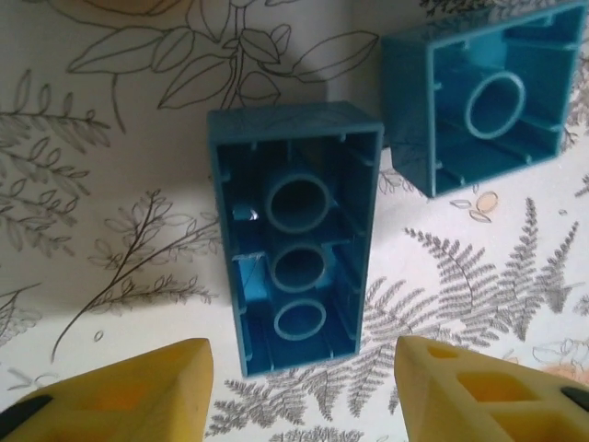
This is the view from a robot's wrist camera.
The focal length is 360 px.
Which lateral direction in the image, right or left, should the square blue brick near (482, 97) be shifted to align with the gripper?
left

right or left: where does the long blue brick near (294, 244) have to go to get to the square blue brick near (482, 97)?
right

To bring the square blue brick near (482, 97) over to the long blue brick near (294, 244), does the robot need to move it down or up in the image?
down

